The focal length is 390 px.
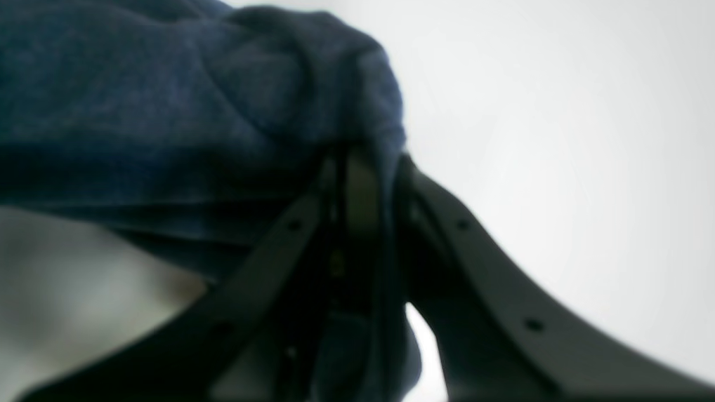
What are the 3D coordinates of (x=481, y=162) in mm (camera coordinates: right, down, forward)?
(82, -26, 249)

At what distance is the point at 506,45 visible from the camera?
0.859 ft

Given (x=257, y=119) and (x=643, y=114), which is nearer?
(x=257, y=119)

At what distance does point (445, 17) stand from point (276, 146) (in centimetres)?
18.2

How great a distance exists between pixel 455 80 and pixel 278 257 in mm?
208

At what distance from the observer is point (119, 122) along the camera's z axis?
0.120 meters

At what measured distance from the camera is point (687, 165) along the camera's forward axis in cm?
31.6

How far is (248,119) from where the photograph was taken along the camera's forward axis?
0.403ft

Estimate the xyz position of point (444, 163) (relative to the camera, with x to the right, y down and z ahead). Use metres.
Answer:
(0.055, -0.024, 0.239)

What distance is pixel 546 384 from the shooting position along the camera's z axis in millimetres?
48

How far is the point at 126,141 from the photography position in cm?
12.1

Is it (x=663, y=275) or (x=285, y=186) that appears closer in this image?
(x=285, y=186)

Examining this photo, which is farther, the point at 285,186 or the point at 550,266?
the point at 550,266

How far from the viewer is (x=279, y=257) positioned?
3.02 inches

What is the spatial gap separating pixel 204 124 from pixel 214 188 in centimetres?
2.1

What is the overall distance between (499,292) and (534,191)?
222 mm

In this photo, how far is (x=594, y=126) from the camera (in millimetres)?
284

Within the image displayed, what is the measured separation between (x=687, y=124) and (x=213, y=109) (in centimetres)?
39.4

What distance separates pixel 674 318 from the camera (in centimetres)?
29.3

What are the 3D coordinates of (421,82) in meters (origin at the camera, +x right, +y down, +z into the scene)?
(0.040, -0.075, 0.237)

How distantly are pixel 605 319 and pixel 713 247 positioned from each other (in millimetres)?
145
